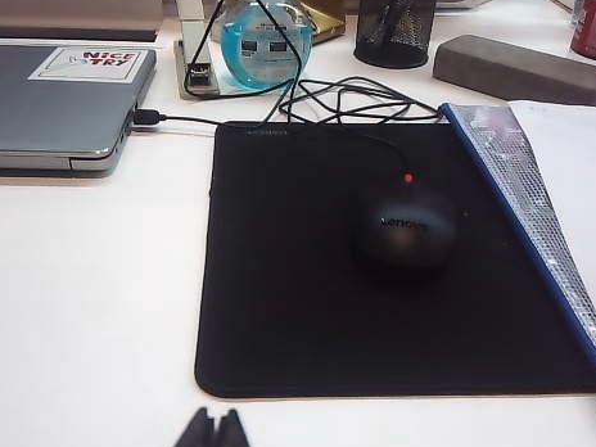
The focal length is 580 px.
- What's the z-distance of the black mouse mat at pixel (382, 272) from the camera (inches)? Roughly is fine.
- About 13 inches from the camera.
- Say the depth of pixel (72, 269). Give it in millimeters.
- Roughly 331 millimeters.
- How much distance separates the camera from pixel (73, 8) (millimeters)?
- Depth: 719 millimeters.
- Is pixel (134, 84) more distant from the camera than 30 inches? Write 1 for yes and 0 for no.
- 0
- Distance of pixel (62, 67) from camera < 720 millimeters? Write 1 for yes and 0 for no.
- 1
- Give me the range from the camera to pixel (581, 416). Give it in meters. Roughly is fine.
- Roughly 0.27 meters.
